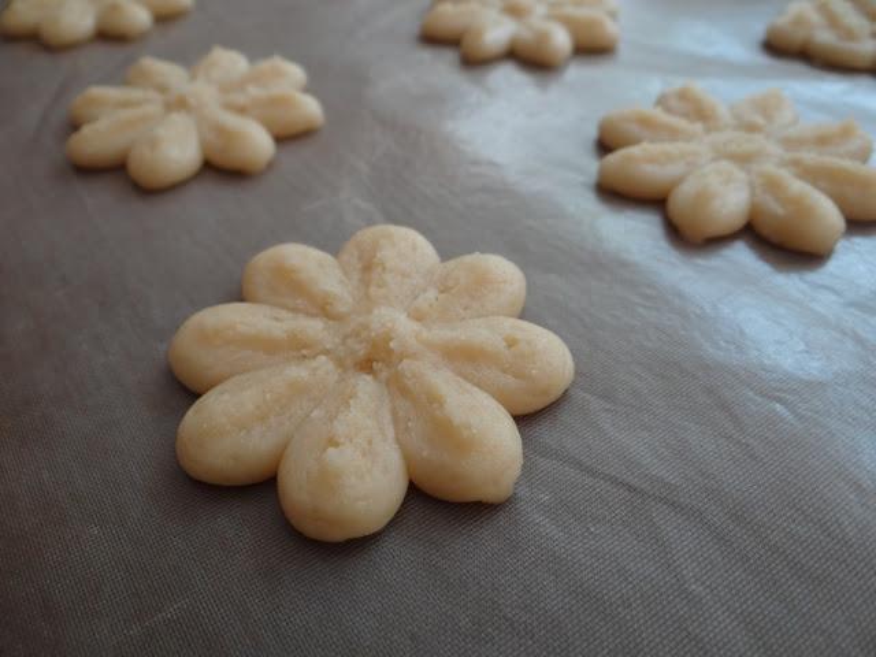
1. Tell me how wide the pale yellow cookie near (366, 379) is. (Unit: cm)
4.1 centimeters or so.
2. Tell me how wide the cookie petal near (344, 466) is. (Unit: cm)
1.2 centimeters or so.
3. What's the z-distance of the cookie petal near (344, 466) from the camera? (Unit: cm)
Close to 12.0 centimeters.
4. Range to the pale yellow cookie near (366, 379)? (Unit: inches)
Depth: 5.1 inches.
